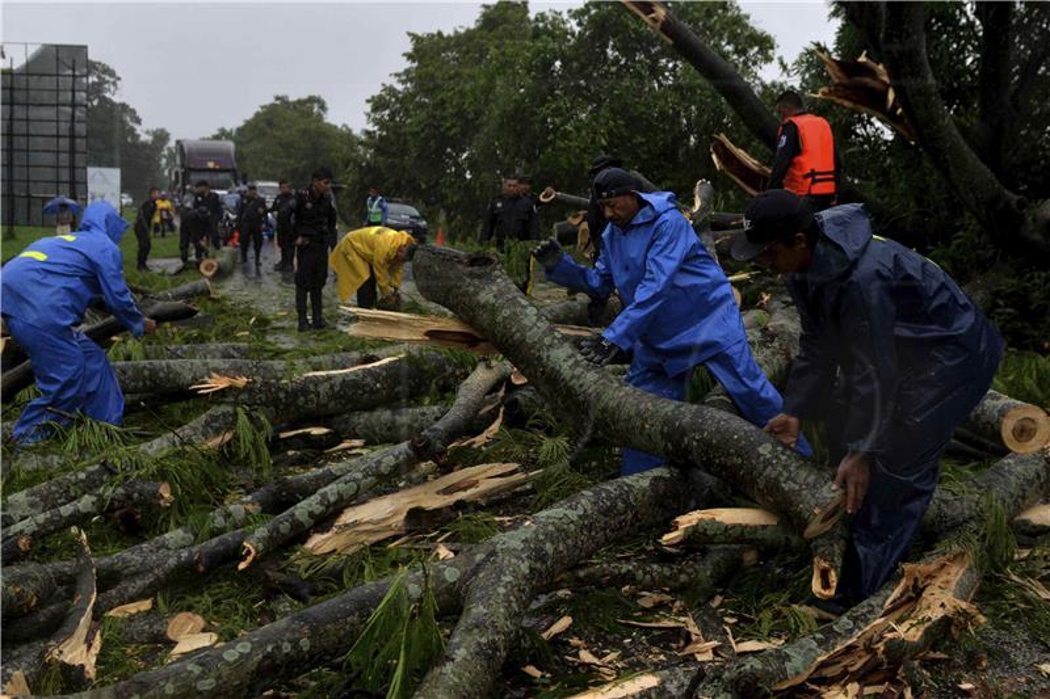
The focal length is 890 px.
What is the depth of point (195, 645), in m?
3.291
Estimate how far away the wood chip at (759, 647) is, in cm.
315.8
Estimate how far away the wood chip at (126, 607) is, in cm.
355.1
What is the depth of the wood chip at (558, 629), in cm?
327.9
